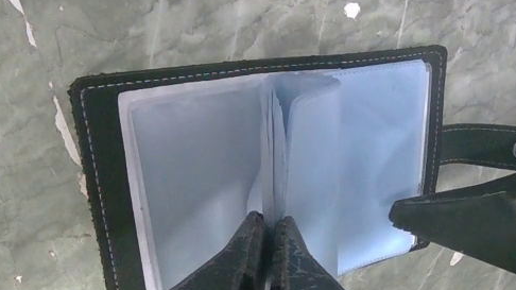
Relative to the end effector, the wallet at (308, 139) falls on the right.
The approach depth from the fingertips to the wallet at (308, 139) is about 27mm.
